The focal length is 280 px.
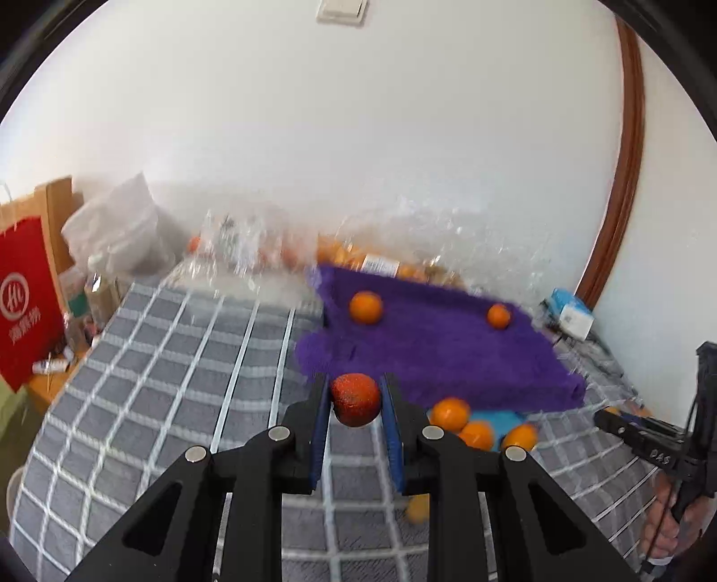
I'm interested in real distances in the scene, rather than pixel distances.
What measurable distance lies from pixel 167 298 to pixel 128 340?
0.07 metres

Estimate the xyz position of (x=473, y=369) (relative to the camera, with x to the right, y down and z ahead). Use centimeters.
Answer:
(14.2, 6.9, 30.2)

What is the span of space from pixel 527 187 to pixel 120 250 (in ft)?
2.65

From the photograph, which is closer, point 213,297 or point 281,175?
point 213,297

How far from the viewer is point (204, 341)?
24.7 cm

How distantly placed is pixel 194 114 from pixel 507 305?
27.35 inches

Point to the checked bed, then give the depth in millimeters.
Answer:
(179, 381), 200 millimeters

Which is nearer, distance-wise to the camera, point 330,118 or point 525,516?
point 525,516

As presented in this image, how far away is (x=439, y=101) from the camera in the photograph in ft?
1.29

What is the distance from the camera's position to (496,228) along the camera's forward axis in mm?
527

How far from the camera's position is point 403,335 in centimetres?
33.0

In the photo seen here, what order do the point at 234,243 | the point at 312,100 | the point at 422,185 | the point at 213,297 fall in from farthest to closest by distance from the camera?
the point at 422,185 > the point at 312,100 > the point at 234,243 > the point at 213,297

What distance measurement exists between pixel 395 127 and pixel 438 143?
8.7cm

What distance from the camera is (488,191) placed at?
1.598 feet

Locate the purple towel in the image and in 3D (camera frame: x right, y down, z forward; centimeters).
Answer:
(439, 354), at (10.1, 5.2, 31.4)

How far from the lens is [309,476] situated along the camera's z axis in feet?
0.21

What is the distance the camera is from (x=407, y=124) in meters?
0.42

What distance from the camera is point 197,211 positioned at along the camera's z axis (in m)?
0.48

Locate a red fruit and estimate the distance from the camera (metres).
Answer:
[355,400], 0.105 metres

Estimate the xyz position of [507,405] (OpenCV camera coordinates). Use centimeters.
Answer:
(16.3, 10.1, 24.9)
